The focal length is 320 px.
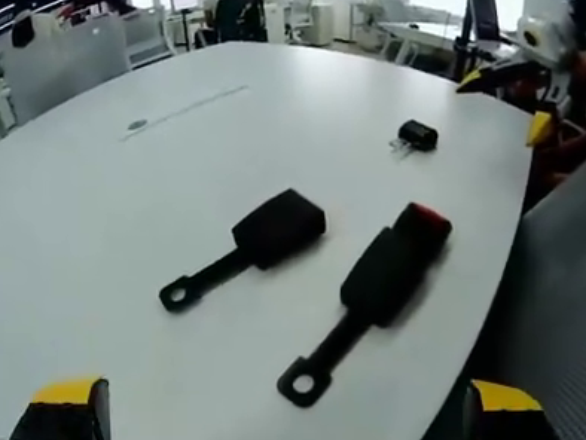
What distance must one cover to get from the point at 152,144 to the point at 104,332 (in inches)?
12.43

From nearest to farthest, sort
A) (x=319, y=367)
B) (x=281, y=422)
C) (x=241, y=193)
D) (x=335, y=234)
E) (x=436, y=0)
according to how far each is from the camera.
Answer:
(x=281, y=422) < (x=319, y=367) < (x=335, y=234) < (x=241, y=193) < (x=436, y=0)

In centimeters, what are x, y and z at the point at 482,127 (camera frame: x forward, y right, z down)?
(50.4, 36.2, -17.9)

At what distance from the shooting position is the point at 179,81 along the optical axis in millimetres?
694

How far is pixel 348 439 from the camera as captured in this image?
165mm

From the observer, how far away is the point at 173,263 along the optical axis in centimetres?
27.4

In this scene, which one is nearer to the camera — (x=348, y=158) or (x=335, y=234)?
(x=335, y=234)

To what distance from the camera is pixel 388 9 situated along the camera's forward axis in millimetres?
2941

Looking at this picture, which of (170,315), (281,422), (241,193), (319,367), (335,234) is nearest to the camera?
(281,422)

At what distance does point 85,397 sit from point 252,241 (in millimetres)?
197

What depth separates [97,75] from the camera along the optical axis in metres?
0.864

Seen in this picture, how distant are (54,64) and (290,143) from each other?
966mm

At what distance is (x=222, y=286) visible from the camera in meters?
0.257

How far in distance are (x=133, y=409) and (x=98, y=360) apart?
0.054 m

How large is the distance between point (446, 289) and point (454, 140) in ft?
1.000

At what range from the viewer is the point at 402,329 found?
22.4 centimetres

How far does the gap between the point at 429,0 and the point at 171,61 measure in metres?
3.885

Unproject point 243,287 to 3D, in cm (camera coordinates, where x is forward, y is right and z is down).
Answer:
(25.6, -4.1, 5.6)

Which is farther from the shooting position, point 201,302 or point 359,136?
point 359,136

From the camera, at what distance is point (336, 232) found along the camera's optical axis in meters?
0.302

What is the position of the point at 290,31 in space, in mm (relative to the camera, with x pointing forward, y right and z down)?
(3793, -16, -2599)

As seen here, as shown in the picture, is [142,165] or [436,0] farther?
[436,0]

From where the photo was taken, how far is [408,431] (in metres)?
0.164
